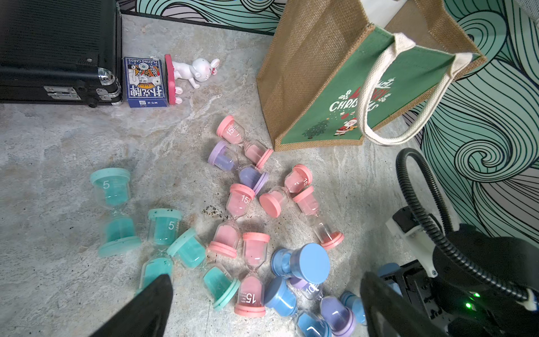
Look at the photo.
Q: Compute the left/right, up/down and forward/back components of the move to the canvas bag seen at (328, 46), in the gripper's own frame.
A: Go 8.1 centimeters to the right, 11.4 centimeters up and 22.2 centimeters forward.
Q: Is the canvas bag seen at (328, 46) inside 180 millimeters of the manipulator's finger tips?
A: No
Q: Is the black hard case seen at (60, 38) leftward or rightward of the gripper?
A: Should be left.
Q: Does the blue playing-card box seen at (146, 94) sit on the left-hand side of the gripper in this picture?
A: Yes
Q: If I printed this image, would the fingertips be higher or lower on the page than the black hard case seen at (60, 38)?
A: In the image, the fingertips appear lower than the black hard case seen at (60, 38).
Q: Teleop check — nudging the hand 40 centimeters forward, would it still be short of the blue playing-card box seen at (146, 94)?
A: No
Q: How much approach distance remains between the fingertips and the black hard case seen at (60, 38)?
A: About 25.6 centimeters.
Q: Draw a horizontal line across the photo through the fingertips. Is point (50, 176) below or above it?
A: In the photo, point (50, 176) is above the fingertips.
